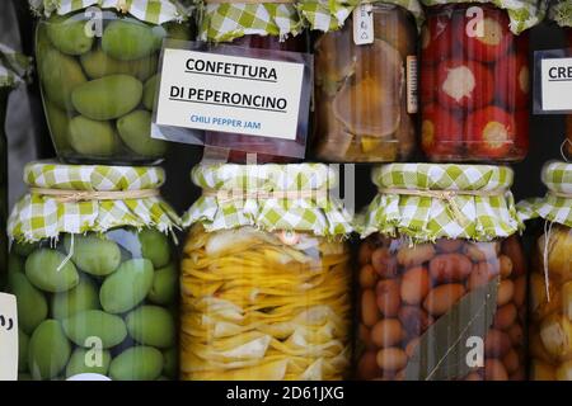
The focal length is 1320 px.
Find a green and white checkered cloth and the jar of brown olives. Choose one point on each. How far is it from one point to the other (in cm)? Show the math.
Green and white checkered cloth: at (90, 212), depth ≈ 79.7 cm
Jar of brown olives: at (441, 278), depth ≈ 79.1 cm
Gap across the image ≈ 21.4 cm
Depth gap = 79.7 − 79.1 = 0.6 cm
Total distance = √(gap across the image² + depth gap²) = √(21.4² + 0.6²) = 21.4 cm
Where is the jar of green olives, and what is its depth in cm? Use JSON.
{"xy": [94, 274], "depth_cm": 79.2}
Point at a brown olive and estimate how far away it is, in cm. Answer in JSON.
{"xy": [388, 297], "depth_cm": 80.4}
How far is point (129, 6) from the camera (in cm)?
80.1
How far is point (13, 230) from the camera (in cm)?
81.1
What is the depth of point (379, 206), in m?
0.821
